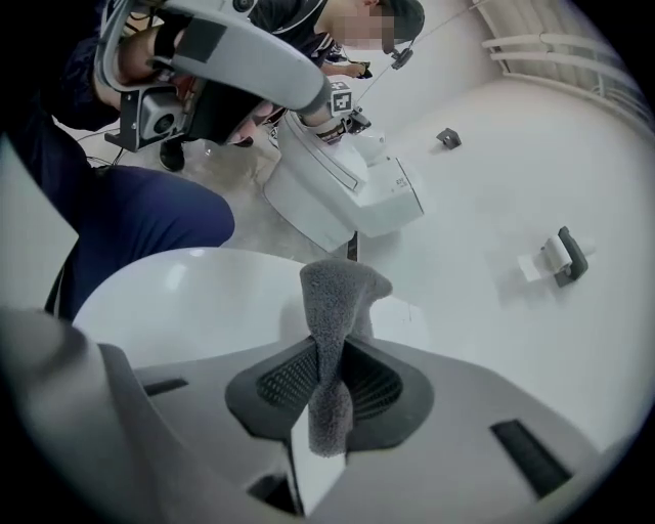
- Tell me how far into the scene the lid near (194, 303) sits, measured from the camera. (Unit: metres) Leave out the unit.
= 0.104
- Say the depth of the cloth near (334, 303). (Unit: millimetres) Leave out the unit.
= 102
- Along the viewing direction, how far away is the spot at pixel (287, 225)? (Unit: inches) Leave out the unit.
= 32.4
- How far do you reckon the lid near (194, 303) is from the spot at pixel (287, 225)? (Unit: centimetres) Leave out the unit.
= 76.5
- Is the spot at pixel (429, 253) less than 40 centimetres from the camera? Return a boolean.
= false
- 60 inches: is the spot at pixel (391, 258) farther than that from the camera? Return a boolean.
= false
